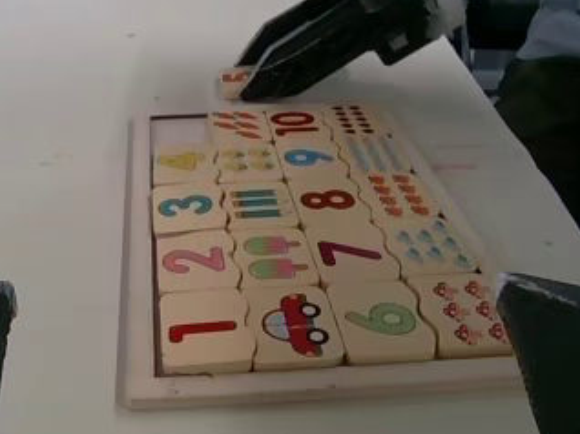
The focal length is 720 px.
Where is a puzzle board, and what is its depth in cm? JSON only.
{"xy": [305, 265], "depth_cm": 24.9}
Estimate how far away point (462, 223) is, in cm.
27.7
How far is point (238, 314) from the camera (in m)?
0.227
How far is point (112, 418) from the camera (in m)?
0.199
